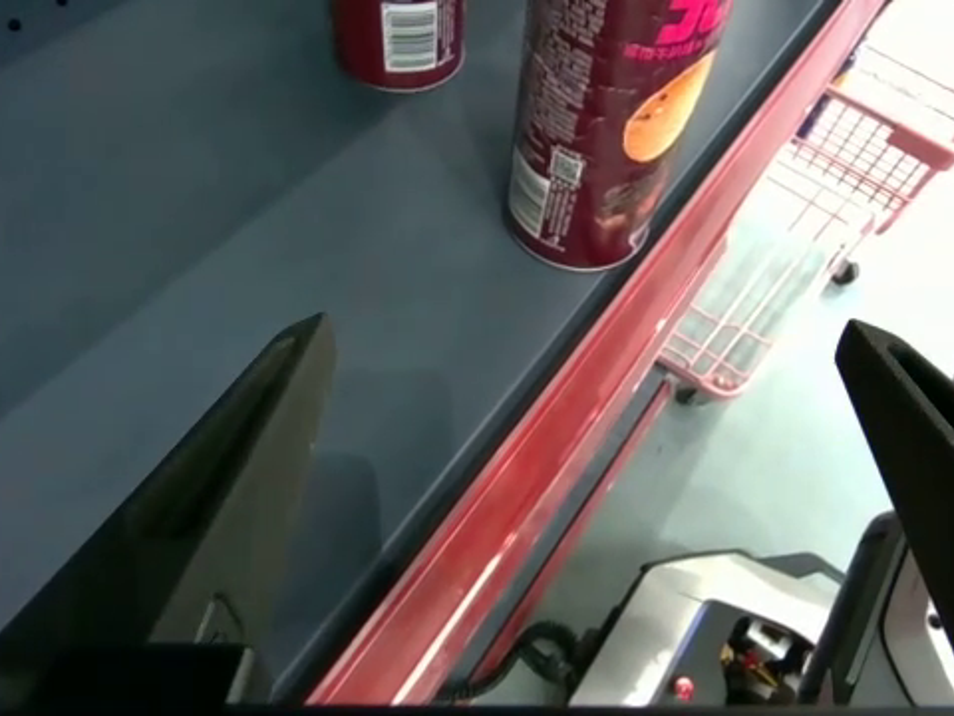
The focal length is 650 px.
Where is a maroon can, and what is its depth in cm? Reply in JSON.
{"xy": [398, 36], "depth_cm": 28.9}
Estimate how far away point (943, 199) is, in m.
1.739
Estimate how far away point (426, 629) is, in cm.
21.7
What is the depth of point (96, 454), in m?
0.218
